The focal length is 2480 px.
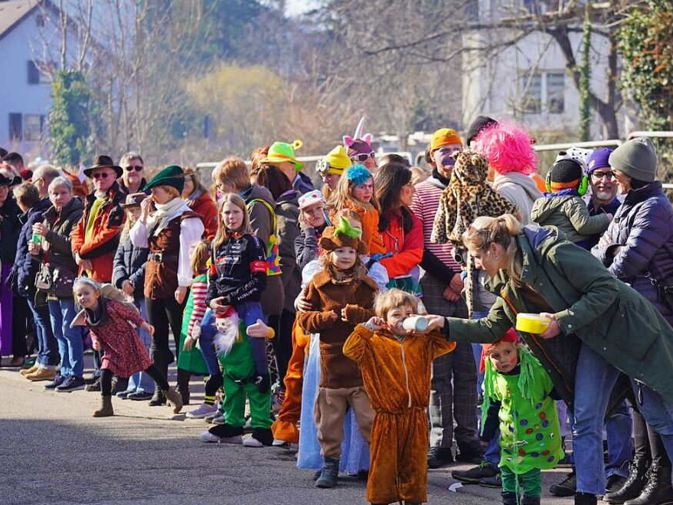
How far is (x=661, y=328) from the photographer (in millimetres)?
12770

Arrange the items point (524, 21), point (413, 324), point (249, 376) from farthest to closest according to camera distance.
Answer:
1. point (524, 21)
2. point (249, 376)
3. point (413, 324)

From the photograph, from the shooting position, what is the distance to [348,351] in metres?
13.5

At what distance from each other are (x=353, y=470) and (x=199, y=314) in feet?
14.1

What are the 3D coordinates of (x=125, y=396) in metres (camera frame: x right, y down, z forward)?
(-1.90, 1.29, 22.29)

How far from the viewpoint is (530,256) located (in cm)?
1251

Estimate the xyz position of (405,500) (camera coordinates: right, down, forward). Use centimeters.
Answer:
(36, 131, 1313)

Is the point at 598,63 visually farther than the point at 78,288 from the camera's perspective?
Yes

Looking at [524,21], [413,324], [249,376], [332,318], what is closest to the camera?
[413,324]

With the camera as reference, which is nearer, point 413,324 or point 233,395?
point 413,324

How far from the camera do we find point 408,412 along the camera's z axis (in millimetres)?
13401

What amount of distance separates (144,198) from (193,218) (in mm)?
1172

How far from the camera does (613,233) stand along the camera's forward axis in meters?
14.6

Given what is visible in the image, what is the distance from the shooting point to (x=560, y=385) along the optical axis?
1307cm

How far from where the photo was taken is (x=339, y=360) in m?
15.1

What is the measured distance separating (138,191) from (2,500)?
968cm

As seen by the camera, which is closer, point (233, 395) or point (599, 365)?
point (599, 365)

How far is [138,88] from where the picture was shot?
79314mm

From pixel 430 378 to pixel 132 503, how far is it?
1.85 m

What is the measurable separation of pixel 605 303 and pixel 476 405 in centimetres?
436

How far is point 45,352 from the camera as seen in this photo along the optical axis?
25076 mm

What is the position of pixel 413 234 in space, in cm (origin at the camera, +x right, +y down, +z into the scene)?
(51, -12, 1645)

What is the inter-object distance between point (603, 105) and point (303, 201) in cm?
4948
